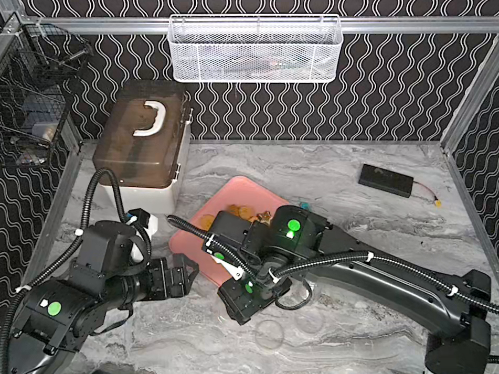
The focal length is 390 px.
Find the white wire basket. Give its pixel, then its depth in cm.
(235, 44), 60.8 cm
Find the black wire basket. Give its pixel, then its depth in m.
(16, 105), 0.956 m
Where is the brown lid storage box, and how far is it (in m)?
(144, 136), 0.963 m
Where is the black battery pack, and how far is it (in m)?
(375, 177), 1.120 m
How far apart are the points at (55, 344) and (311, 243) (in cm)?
31.2
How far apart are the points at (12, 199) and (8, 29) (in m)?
0.40
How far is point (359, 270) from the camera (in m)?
0.45
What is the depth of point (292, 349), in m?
0.85
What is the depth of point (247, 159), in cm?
119.1
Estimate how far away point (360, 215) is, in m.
1.06
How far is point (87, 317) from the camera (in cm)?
46.9
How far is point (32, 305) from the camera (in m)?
0.46
